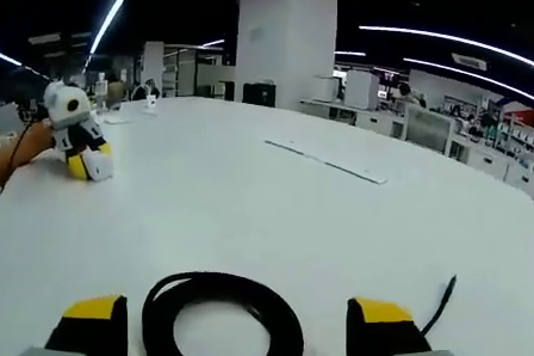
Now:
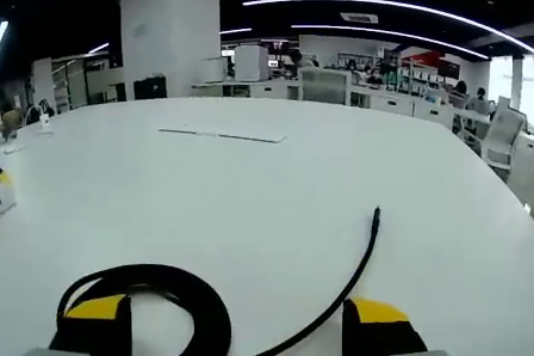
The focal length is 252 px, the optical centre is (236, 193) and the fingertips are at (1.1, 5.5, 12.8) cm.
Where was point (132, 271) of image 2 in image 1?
[221, 279]
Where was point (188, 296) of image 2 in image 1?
[269, 314]
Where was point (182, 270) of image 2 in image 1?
[268, 288]
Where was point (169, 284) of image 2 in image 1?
[253, 299]
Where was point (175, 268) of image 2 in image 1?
[262, 285]
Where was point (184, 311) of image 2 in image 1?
[262, 327]
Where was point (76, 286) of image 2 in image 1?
[166, 281]
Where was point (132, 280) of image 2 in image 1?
[220, 288]
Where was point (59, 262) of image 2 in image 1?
[142, 248]
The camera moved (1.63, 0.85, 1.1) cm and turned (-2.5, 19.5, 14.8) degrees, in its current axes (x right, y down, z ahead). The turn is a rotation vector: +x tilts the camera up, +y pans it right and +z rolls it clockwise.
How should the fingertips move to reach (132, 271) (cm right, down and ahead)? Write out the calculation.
Same point in image 1: (221, 279)
Lens distortion: too large to triangulate
Estimated depth ≈ 15.0 cm
Right of the camera ≈ -6.8 cm
Down from the camera ≈ 5.2 cm
From the fingertips = (right, down, depth) − fingertips = (-6.8, 5.2, 15.0) − (1.1, 5.5, 12.8) = (-7.9, -0.3, 2.2) cm
Would closing now pinch that exact spot? no
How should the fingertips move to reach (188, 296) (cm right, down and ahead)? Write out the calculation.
Same point in image 1: (269, 314)
Lens distortion: too large to triangulate
Estimated depth ≈ 13.6 cm
Right of the camera ≈ -2.8 cm
Down from the camera ≈ 6.0 cm
From the fingertips = (right, down, depth) − fingertips = (-2.8, 6.0, 13.6) − (1.1, 5.5, 12.8) = (-3.9, 0.5, 0.8) cm
Would closing now pinch that exact spot? maybe
